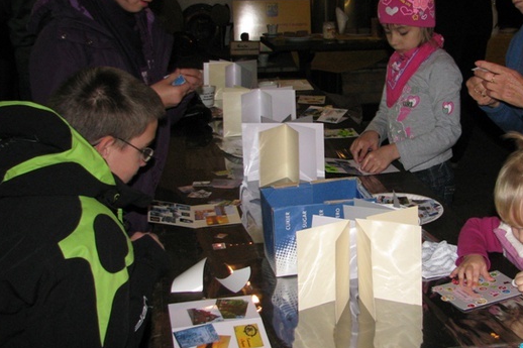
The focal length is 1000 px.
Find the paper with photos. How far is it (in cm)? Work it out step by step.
Pixel: (217, 330)
Edge pixels: (172, 330), (265, 330)
Size in pixels = 265 − 172 = 93 px
True size ≈ 17.1 cm
Distance from the camera = focal length × true size / size in pixels = 1000 × 17.1 / 93 = 183.9 cm
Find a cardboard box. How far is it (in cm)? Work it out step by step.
Pixel: (300, 214)
Edge pixels: (265, 246), (354, 178)
Size in pixels = √((354 − 265)² + (246 − 178)²) = 112 px
True size ≈ 23.2 cm
Distance from the camera = focal length × true size / size in pixels = 1000 × 23.2 / 112 = 207.1 cm
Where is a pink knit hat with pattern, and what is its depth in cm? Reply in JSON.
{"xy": [408, 0], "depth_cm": 282.1}
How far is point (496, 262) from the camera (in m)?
2.14
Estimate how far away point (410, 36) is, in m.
2.87
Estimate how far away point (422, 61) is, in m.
2.89
